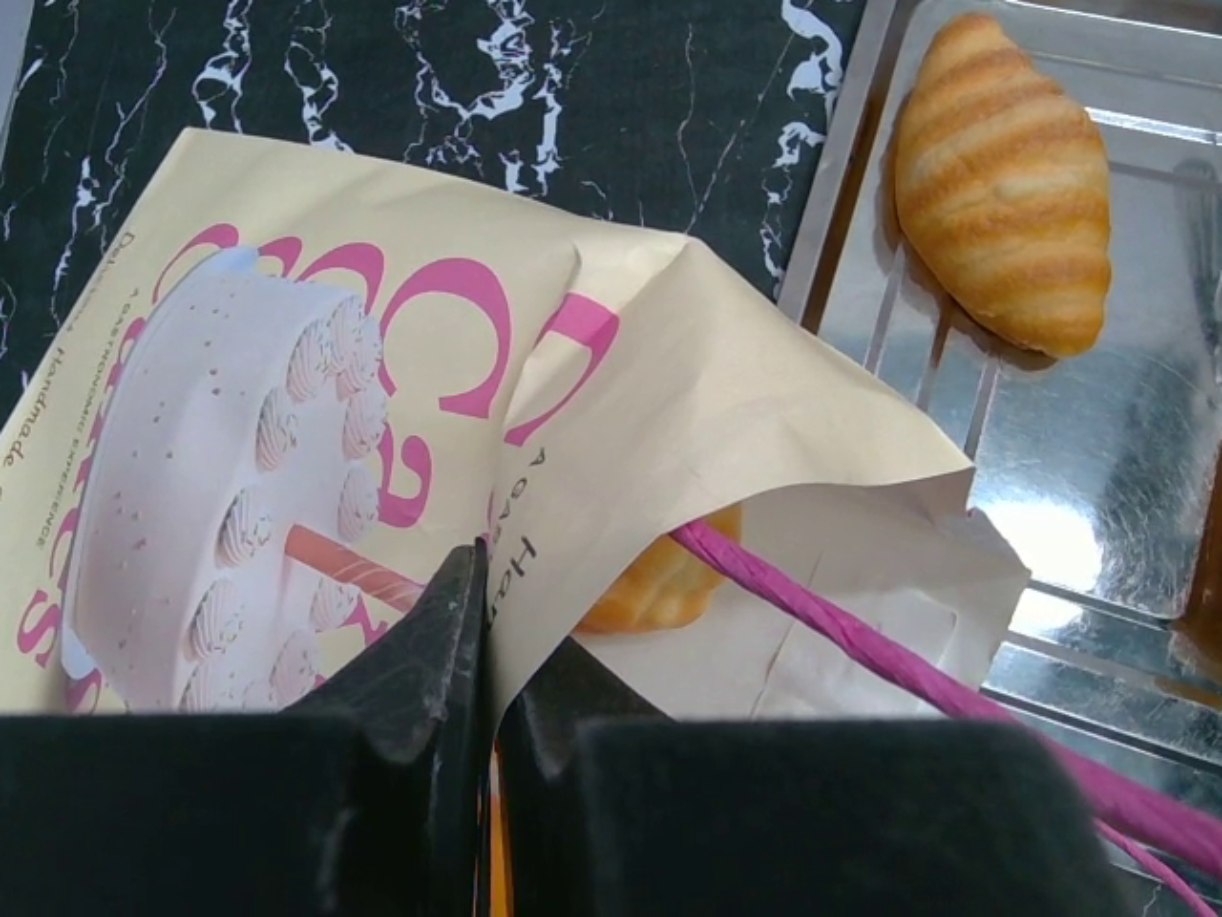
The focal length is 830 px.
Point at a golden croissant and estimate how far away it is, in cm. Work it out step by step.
Pixel: (999, 176)
Edges: (909, 95), (1106, 292)
Size in pixels = sqrt((1106 - 909)^2 + (292 - 95)^2) = 279 px
True size: about 10.3 cm
Distance = focal length * true size / size in pixels = 830 * 10.3 / 279 = 30.6 cm
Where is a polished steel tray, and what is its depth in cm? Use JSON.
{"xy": [1117, 438], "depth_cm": 30.6}
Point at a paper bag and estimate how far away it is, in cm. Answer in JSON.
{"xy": [386, 363], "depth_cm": 17.7}
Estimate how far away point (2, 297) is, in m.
0.396
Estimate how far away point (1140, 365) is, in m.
0.309
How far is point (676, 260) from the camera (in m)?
0.147
